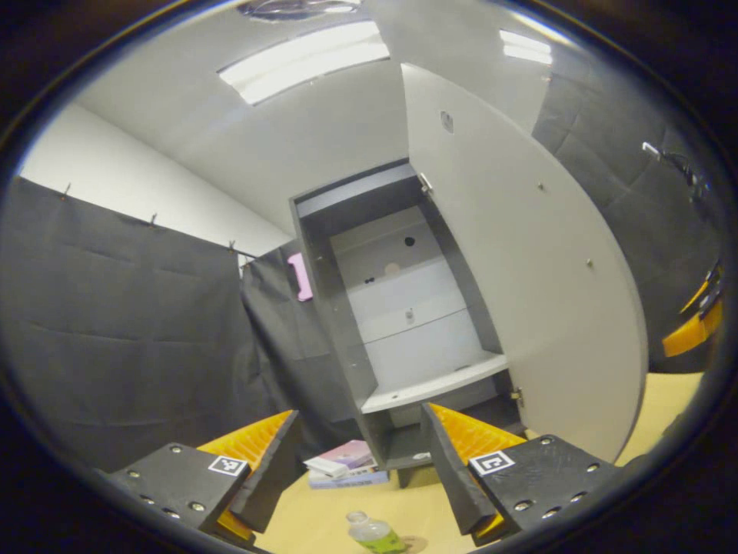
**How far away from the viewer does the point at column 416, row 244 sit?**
I'd say 92 cm.

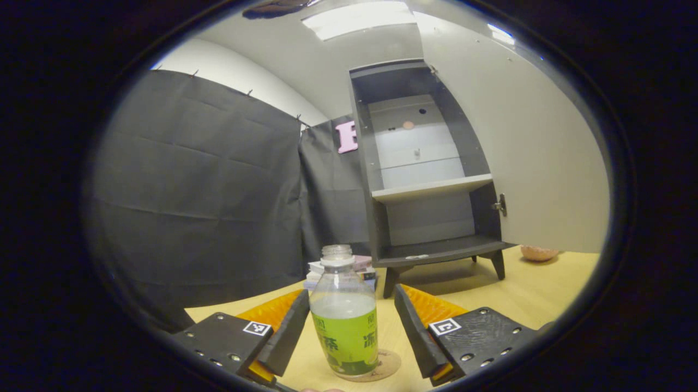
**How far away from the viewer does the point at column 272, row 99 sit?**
I'd say 177 cm.

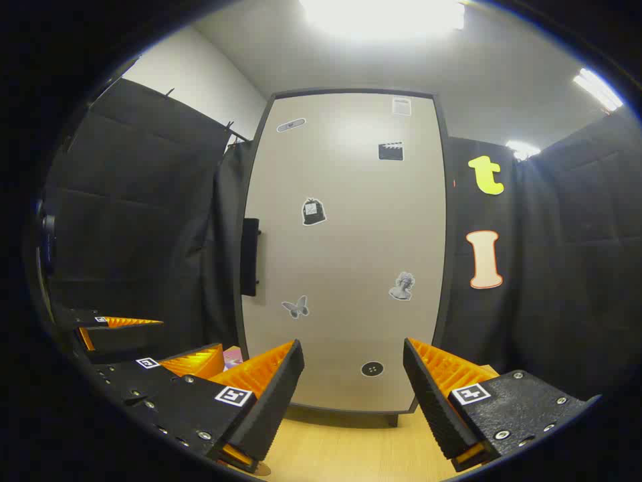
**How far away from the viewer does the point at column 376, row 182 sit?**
I'd say 34 cm.

